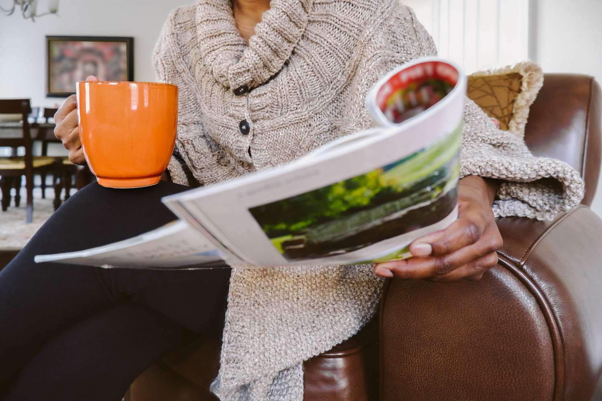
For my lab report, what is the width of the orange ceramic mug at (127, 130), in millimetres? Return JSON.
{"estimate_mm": 113}
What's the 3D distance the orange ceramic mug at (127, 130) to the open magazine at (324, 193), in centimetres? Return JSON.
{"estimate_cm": 28.0}
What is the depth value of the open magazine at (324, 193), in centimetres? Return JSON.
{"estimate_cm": 50.3}
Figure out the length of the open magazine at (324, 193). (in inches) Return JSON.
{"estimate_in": 13.9}
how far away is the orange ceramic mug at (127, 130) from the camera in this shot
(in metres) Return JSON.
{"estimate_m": 0.685}
